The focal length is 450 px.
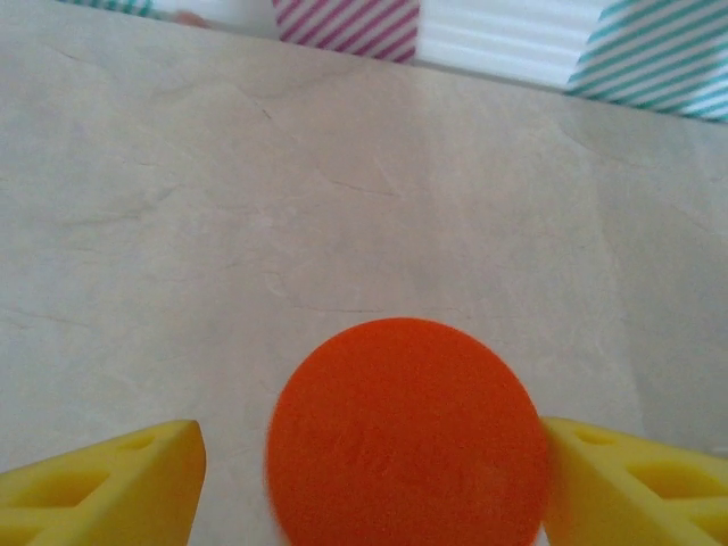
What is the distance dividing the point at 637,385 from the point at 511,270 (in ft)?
0.23

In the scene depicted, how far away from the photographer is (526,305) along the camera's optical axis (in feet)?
0.67

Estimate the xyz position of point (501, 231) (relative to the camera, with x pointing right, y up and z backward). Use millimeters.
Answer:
(69, 21, -218)

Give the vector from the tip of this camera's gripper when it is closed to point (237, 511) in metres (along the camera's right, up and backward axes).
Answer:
(-0.049, -0.058, -0.081)

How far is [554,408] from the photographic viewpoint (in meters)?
0.18

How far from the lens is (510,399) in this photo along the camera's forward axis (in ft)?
0.26

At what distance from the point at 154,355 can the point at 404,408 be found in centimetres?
15.7

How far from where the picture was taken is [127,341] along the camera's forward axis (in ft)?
0.66

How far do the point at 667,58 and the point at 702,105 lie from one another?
3.8 centimetres

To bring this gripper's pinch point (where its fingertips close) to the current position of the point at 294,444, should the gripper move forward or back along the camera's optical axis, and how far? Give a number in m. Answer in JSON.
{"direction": "back", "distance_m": 0.017}

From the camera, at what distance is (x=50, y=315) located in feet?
0.68

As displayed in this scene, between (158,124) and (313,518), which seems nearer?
(313,518)

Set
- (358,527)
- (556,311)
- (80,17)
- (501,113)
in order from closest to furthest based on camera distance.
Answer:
(358,527) < (556,311) < (501,113) < (80,17)

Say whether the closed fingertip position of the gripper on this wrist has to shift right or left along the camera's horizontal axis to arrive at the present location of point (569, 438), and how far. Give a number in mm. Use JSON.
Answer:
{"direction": "right", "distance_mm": 35}

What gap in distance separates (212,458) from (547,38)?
0.845ft

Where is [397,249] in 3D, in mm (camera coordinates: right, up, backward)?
(19, 12, -216)

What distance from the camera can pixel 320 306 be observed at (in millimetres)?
205

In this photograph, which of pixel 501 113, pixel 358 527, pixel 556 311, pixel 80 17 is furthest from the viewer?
pixel 80 17

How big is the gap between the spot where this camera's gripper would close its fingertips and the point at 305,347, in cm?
10.9

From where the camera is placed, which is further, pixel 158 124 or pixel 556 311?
pixel 158 124

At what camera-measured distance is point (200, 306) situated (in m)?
0.21

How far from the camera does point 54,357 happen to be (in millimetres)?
200

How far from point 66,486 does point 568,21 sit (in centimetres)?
26.4

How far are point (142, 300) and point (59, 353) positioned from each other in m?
0.04

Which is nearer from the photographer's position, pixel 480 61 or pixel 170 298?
pixel 170 298

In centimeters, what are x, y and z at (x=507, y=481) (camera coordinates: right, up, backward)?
(2.5, -3.4, -7.3)

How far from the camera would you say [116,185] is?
236 millimetres
